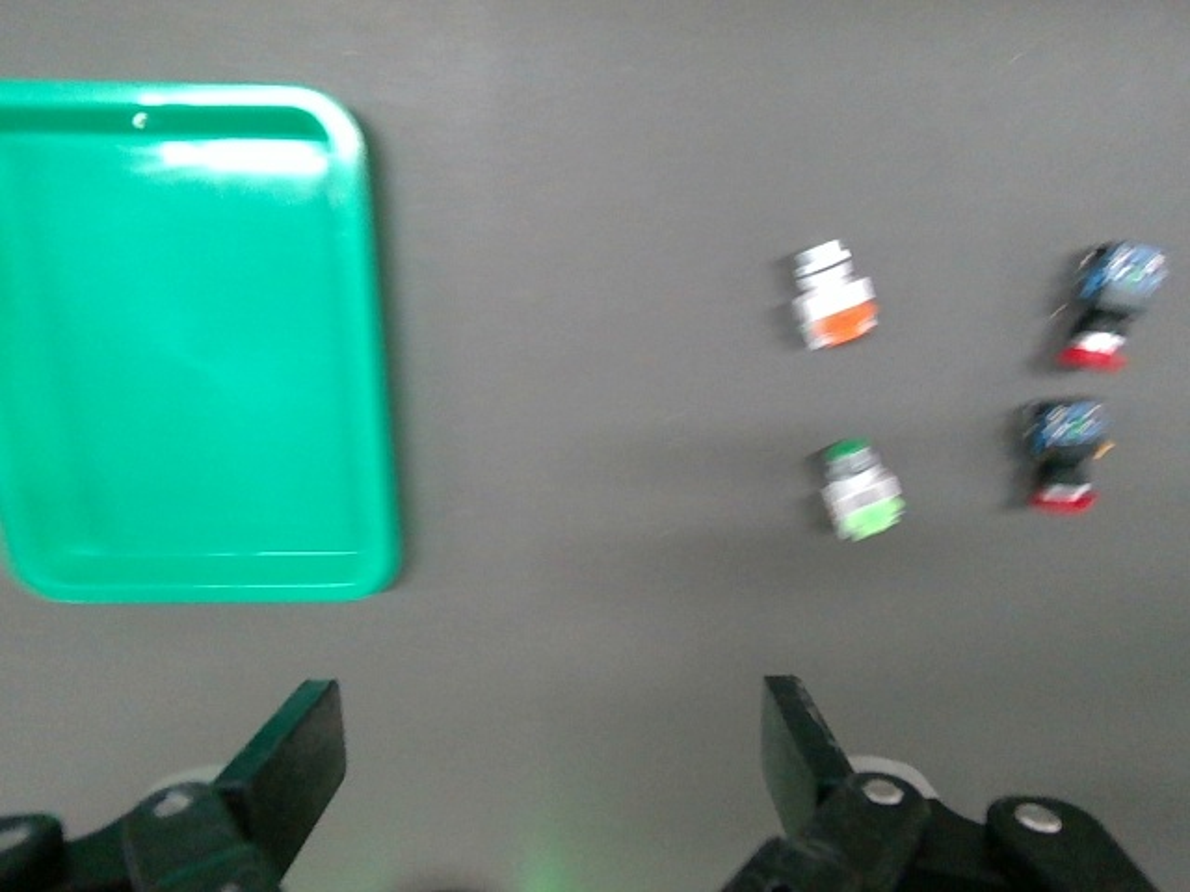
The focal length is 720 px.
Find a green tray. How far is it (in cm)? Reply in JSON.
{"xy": [196, 437], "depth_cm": 49.8}
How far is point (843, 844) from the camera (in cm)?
9.2
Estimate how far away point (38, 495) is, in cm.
49.1
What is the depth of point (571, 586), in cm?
53.7
